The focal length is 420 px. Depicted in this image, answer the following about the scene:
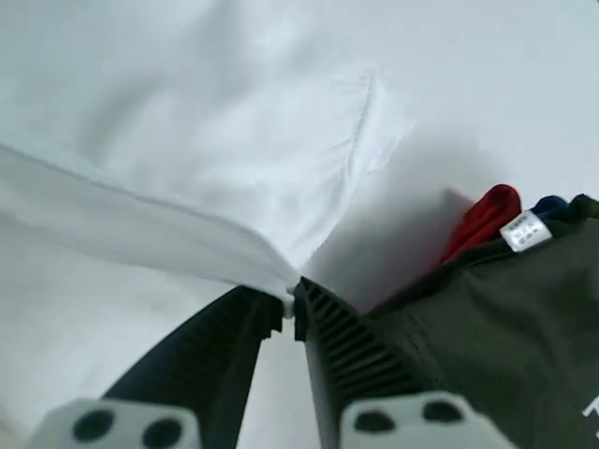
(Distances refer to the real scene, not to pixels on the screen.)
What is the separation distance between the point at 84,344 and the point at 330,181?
0.428 ft

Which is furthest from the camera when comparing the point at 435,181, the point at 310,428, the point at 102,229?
the point at 435,181

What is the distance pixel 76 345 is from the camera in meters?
0.16

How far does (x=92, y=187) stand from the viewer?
0.528 feet

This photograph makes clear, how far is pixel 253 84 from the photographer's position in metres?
0.21

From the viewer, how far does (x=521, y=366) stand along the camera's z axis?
0.18m

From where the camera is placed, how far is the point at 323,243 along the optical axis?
0.21 m

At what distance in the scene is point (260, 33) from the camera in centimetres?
21.1

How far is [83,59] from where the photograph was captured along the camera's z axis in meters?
0.17

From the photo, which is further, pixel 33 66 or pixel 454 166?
pixel 454 166

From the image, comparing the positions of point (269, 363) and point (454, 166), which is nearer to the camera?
point (269, 363)

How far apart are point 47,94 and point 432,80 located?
0.672 feet

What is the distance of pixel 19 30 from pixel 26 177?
2.39 inches

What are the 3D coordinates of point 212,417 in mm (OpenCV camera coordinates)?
(-18, 36, 79)

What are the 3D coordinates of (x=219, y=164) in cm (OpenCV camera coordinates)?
(-4.0, -2.7, 18.9)

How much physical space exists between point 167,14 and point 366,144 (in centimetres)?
11.5

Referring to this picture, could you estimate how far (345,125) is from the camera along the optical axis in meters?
0.23

